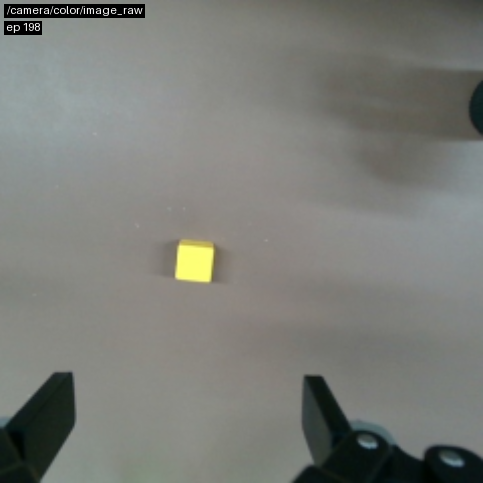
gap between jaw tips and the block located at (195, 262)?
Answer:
Approx. 38.6 cm
